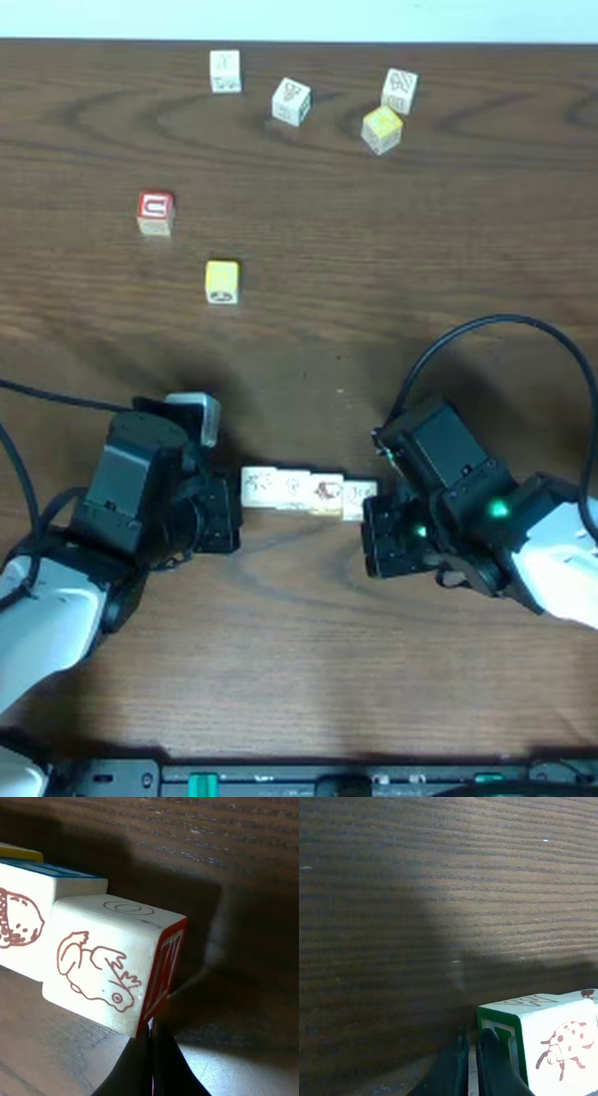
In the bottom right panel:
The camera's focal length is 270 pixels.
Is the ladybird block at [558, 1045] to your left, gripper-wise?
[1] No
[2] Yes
[1]
